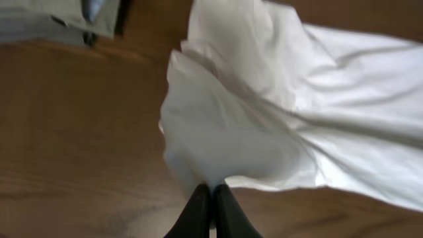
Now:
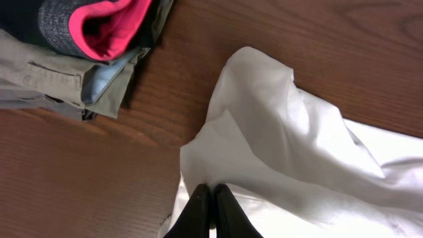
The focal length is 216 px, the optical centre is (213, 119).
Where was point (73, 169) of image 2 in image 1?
[83, 87]
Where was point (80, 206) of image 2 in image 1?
[95, 114]
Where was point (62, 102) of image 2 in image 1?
[65, 24]
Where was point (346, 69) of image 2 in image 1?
out of view
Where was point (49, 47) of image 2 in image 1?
out of view
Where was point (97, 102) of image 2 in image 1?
[95, 22]
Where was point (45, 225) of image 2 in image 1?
[71, 130]
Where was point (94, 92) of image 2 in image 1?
[91, 12]
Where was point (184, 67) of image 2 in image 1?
out of view
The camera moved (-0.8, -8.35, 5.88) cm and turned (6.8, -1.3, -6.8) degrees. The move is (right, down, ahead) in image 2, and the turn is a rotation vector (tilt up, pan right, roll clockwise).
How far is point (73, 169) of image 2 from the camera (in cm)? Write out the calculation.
Same point in image 1: (83, 87)
Lens distortion: small
Corrected for the turn = (83, 87) rotated by (-6.8, 1.3, 6.8) degrees = (94, 99)
Parallax in y = 99 - 169 = -70 px
Pixels from centre = 99 - 119 = -20 px
Depth = (focal length * move down - pixels from centre * move ahead) / parallax = (216 * (-8.35) - (-20) * 5.88) / (-70) = (-1803.6 - (-117.6)) / (-70) = -1686 / (-70) = 24.1 cm
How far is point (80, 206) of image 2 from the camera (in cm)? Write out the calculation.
Same point in image 1: (95, 114)
Lens distortion: small
Corrected for the turn = (95, 114) rotated by (-6.8, 1.3, 6.8) degrees = (101, 126)
Parallax in y = 126 - 206 = -80 px
Pixels from centre = 126 - 119 = 7 px
Depth = (focal length * move down - pixels from centre * move ahead) / parallax = (216 * (-8.35) - 7 * 5.88) / (-80) = (-1803.6 - 41.16) / (-80) = -1844.76 / (-80) = 23.1 cm
